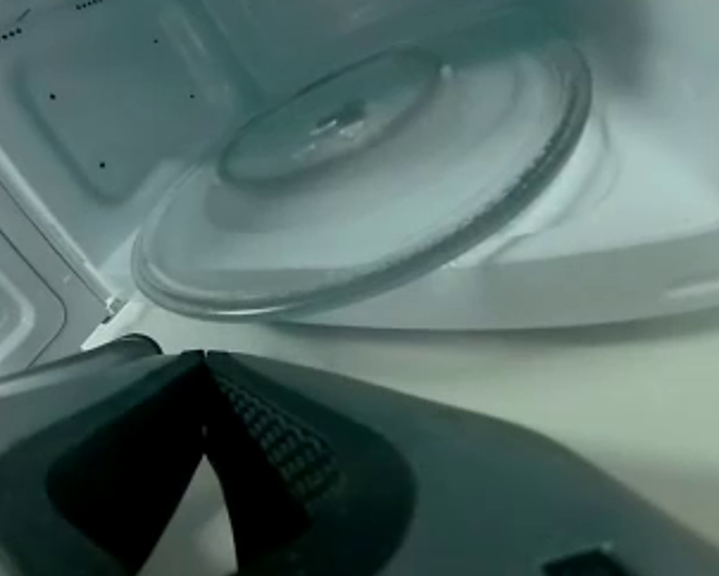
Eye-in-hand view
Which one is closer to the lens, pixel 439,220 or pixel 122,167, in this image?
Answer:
pixel 439,220
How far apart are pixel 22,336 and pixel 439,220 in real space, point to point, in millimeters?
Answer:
226 millimetres
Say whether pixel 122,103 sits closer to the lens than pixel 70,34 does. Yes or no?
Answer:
no
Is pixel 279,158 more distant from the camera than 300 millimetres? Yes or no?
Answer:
no
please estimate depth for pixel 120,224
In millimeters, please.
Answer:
202 millimetres
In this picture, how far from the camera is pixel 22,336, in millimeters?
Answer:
153 millimetres
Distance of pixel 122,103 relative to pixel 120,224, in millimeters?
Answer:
101 millimetres
